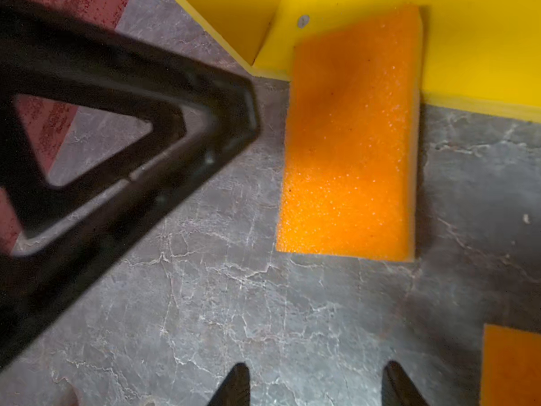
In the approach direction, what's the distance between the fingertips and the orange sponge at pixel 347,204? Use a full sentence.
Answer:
Depth-wise, along the approach, the orange sponge at pixel 347,204 lies in front of the fingers by 6.9 centimetres.
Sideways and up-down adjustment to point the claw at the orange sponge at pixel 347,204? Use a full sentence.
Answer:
The planar move that aligns the end effector with the orange sponge at pixel 347,204 is 2.0 centimetres to the right and 2.3 centimetres up.
